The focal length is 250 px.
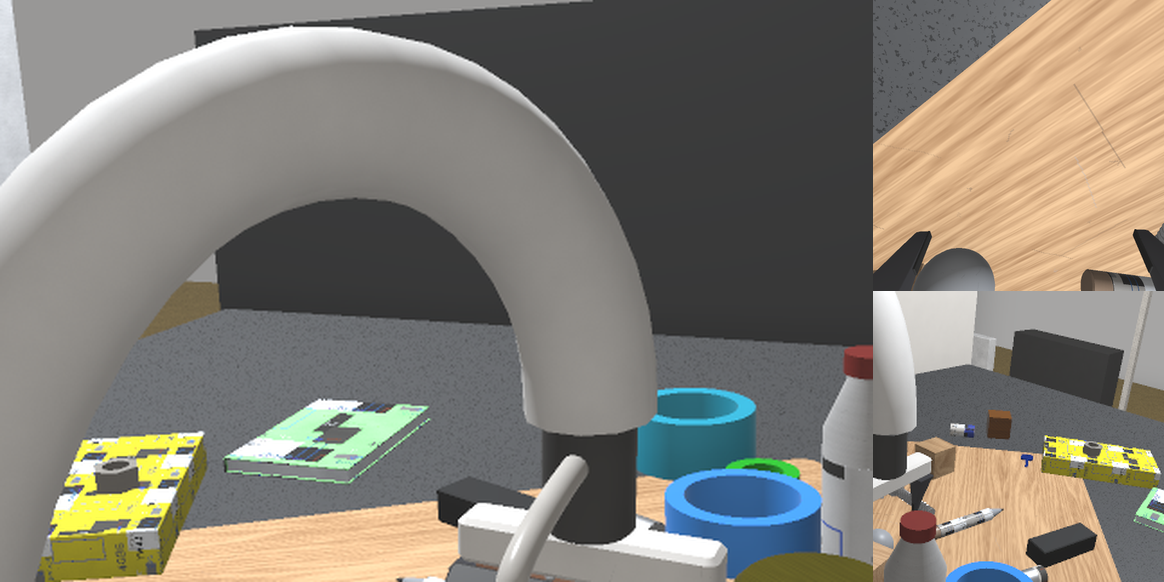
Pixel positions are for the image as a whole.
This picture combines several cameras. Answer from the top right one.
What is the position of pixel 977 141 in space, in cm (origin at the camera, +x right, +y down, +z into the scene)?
(-1.7, -0.2, 10.4)

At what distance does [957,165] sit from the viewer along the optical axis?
0.111 metres

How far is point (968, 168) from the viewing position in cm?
11.2

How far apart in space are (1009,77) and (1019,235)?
0.086 meters

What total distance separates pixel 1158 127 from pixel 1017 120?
2.35 inches

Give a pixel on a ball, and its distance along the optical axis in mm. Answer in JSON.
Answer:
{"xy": [956, 272], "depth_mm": 113}

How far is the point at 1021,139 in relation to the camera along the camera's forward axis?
0.341ft

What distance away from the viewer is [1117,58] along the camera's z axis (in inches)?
3.41

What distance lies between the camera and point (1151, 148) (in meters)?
0.106

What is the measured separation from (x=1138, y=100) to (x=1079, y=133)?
0.027 m

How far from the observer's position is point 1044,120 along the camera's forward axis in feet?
0.326

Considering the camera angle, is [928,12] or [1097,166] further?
[1097,166]

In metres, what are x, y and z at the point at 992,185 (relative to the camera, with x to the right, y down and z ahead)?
(-0.012, 0.019, 0.117)

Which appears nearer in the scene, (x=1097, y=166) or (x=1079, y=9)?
(x=1079, y=9)

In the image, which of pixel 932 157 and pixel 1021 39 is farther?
pixel 932 157

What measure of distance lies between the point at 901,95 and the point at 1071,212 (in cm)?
9.4

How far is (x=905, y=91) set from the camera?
9.4 centimetres

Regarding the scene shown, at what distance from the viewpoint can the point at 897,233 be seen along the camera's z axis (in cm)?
13.3
